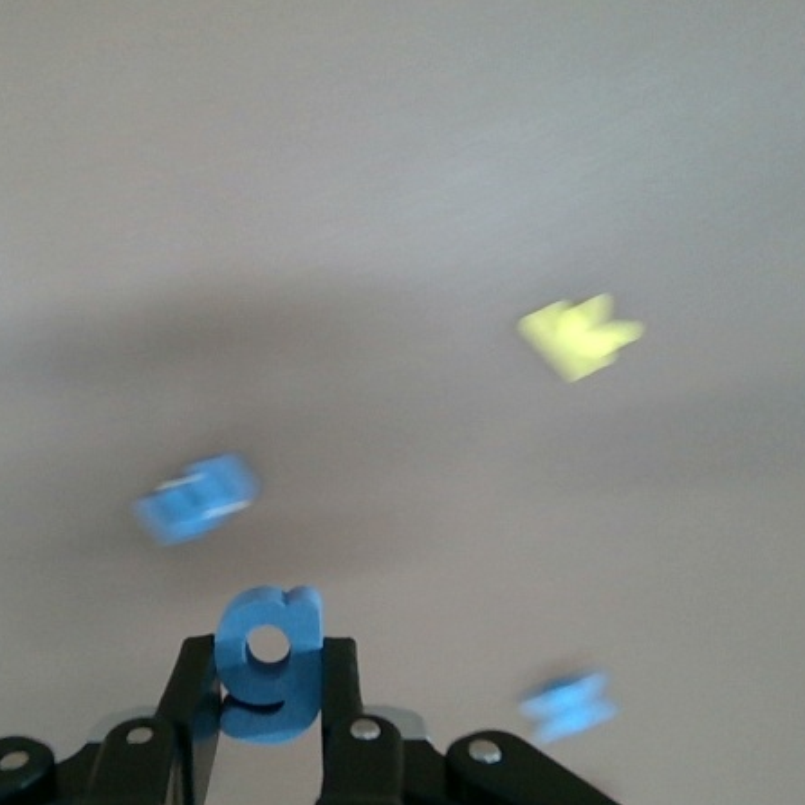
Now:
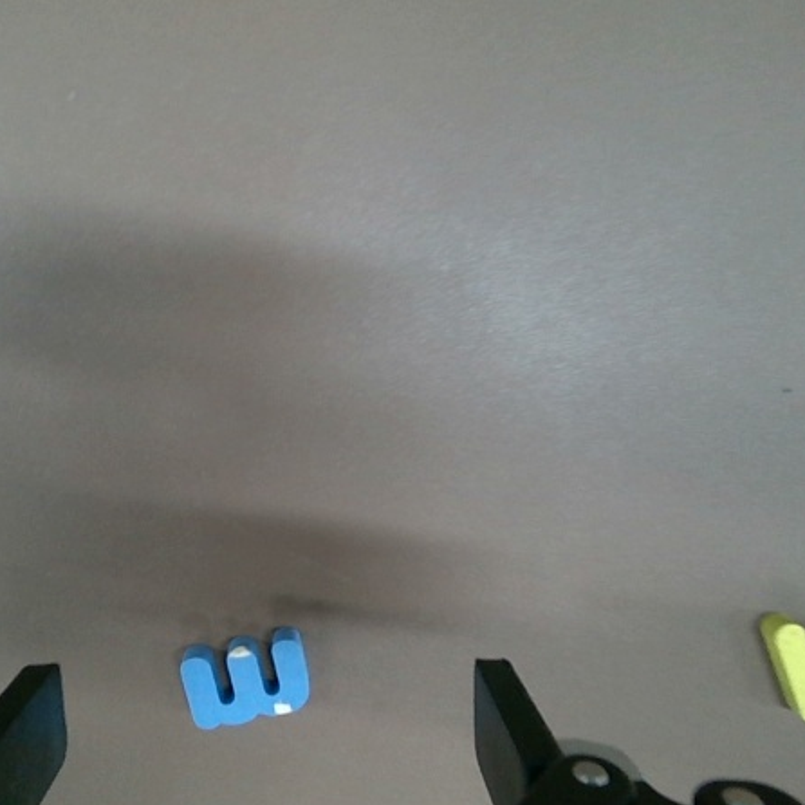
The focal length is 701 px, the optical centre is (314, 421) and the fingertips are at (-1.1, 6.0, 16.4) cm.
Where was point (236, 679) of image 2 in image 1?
[194, 498]
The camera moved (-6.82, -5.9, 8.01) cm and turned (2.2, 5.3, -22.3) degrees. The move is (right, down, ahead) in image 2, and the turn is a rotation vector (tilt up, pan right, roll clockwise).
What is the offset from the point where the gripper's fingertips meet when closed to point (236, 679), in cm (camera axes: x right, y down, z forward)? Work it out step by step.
In image 1: (194, 498)
Lens distortion: small
With the camera's turn undone = (194, 498) rotated by (-2.2, -5.3, 22.3) degrees = (101, 461)
Parallax in y = 461 - 679 = -218 px
Pixels from centre = 461 - 421 = 40 px
Depth = (focal length · move down - pixels from centre · move ahead) / parallax = (701 · (-5.9) - 40 · 8.01) / (-218) = (-4135.9 - 320.4) / (-218) = -4456.3 / (-218) = 20.4 cm
Right of the camera = (x - centre x) · depth / focal length = (236 - 314) · 20.4 / 701 = -2.3 cm
Down from the camera = (y - centre y) · depth / focal length = (679 - 421) · 20.4 / 701 = 7.5 cm
Offset = (right, down, depth) - fingertips = (-2.3, 7.5, 20.4) - (-1.1, 6.0, 16.4) = (-1.2, 1.5, 4.0) cm
If I closed now, would that point be between the fingertips? no
